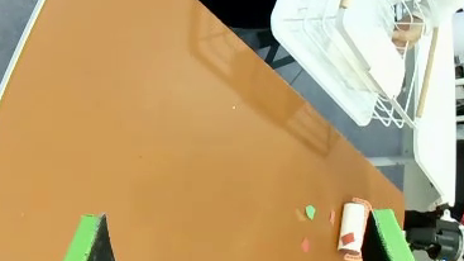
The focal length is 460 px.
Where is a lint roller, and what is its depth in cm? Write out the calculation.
Position in the image: (357, 209)
Opposite edges: (346, 260), (359, 199)
Apparent size = √((359 − 346)² + (260 − 199)²) = 62 px
True size ≈ 13.6 cm
Depth = focal length × true size / apparent size = 460 × 13.6 / 62 = 100.9 cm
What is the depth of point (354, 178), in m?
1.02
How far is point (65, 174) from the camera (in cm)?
45.2
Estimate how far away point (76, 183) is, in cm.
46.1
